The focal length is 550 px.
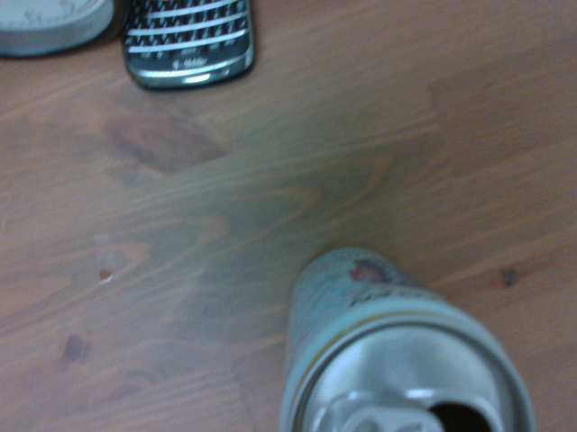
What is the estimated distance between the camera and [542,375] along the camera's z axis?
28.7 cm

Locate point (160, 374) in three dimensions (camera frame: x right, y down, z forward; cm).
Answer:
(-6.9, 8.8, 29.3)

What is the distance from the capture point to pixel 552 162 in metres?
0.285

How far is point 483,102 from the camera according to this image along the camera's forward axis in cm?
28.5

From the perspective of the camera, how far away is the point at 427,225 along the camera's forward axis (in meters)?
0.287

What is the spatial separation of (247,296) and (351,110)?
0.371ft

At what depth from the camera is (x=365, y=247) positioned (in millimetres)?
287

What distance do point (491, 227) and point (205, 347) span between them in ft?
0.536

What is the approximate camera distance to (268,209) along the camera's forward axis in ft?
0.950

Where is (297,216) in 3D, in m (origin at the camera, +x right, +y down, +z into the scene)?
(0.004, 0.003, 0.290)

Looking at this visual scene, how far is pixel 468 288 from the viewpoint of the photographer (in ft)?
0.941

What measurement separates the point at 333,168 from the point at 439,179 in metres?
0.056

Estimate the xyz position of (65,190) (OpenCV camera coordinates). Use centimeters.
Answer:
(-12.0, -1.1, 29.4)

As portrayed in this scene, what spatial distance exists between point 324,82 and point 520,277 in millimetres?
144

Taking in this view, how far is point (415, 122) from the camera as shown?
286 mm

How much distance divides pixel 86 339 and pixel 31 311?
0.109 ft

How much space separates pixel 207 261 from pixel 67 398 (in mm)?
104

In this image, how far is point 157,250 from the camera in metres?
0.293
